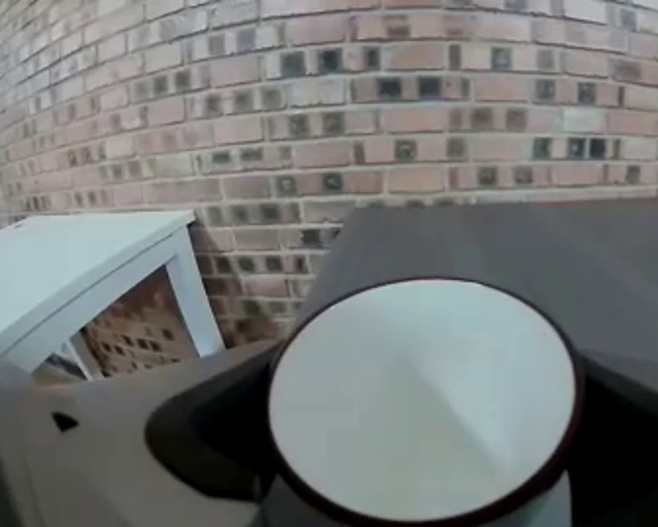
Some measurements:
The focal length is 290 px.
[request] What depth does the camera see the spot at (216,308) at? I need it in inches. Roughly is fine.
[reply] About 33 inches.
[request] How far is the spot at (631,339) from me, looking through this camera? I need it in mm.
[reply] 167 millimeters, roughly.
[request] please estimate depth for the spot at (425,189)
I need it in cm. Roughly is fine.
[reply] It's 55 centimeters away.
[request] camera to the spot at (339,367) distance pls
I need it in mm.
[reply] Depth: 97 millimeters.
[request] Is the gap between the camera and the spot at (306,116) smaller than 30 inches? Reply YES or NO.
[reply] YES
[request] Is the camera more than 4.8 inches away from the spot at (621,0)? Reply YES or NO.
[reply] YES
